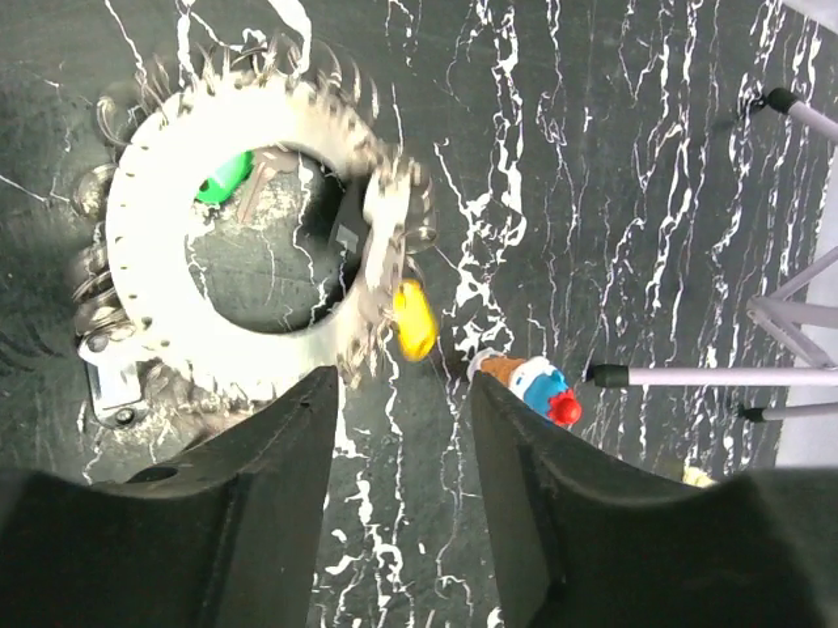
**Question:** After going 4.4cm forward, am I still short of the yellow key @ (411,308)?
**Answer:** Yep.

